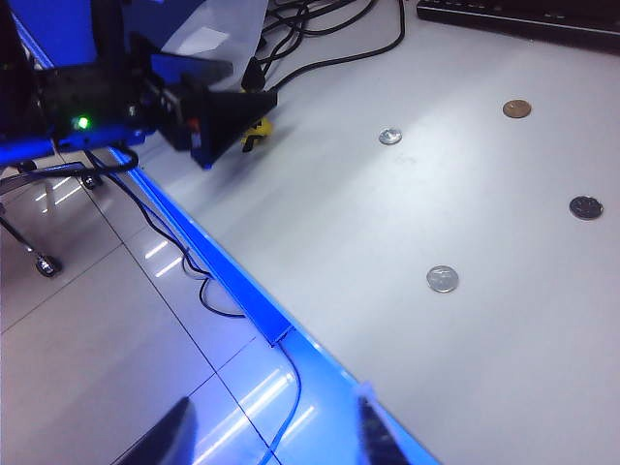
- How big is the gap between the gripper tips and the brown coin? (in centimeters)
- 32.8 cm
